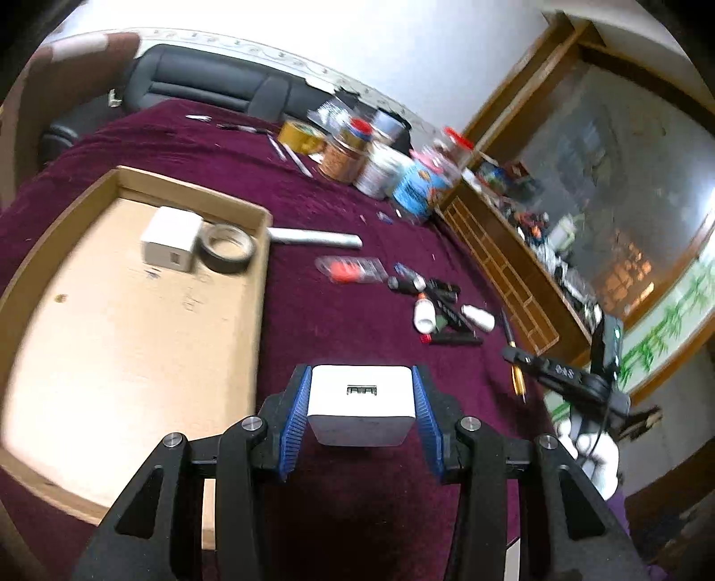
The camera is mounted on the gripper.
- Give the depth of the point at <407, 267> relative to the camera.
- 434 millimetres
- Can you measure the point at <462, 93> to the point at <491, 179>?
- 831 millimetres
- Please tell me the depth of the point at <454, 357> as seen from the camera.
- 348 millimetres
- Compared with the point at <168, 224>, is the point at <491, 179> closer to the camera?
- no
